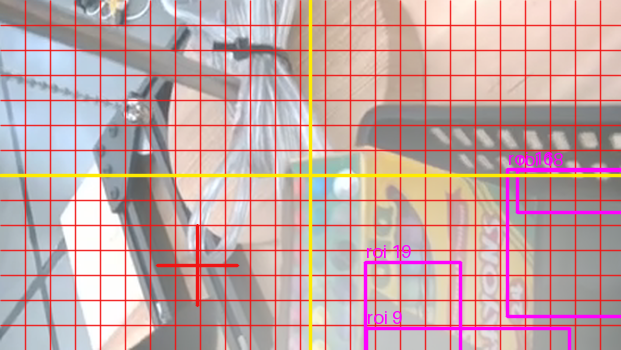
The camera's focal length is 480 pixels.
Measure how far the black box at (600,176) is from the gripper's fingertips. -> 11.1cm
